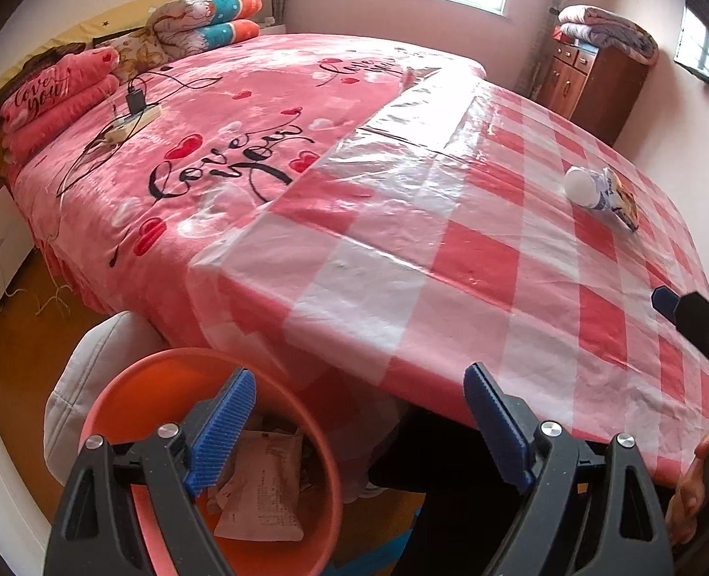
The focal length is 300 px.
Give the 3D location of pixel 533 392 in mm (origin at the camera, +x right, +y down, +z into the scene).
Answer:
(97, 57, 131)

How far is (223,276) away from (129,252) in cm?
24.5

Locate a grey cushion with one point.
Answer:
(90, 360)

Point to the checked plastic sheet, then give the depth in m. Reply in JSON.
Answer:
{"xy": [459, 264], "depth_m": 0.175}

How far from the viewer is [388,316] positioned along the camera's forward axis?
15.3cm

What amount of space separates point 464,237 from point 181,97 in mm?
898

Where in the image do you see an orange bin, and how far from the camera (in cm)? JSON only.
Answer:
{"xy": [124, 384], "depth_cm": 17.3}

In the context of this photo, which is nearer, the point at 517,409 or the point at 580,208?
the point at 517,409

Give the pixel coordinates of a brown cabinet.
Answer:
(594, 81)

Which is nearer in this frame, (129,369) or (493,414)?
(493,414)

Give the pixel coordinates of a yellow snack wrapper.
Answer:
(625, 201)

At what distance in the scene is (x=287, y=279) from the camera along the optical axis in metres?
0.162

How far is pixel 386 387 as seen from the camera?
0.139 meters

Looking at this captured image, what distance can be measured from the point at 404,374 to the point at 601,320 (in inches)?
6.26

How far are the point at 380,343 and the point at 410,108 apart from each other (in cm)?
29.0

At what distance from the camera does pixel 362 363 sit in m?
0.140

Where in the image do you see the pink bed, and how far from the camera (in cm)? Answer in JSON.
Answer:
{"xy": [195, 144], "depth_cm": 43.6}

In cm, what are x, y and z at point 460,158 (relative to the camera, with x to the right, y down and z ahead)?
(9.9, -12.2, 24.4)

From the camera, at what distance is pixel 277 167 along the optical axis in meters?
0.375

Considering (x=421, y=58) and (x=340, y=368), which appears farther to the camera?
(x=421, y=58)

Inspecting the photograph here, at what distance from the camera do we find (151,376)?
19.0 cm

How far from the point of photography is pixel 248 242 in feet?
0.573

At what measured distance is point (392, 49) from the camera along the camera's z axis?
1022mm
